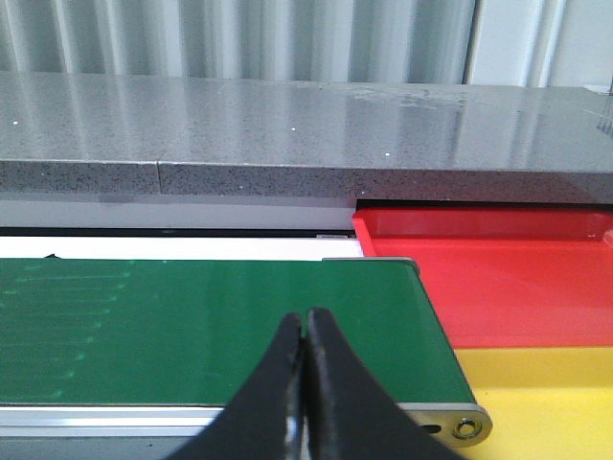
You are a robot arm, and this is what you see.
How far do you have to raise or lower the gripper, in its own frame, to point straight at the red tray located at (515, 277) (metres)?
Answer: down: 0.157 m
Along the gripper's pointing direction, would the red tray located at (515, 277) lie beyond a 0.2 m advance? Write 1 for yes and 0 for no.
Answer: 1
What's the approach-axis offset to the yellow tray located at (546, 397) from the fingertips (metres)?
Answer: approx. 0.179 m
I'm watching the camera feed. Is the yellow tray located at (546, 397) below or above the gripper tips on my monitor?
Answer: below
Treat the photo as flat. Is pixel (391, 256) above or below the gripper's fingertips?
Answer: above
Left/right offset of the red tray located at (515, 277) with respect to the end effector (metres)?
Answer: right: 0.213 m
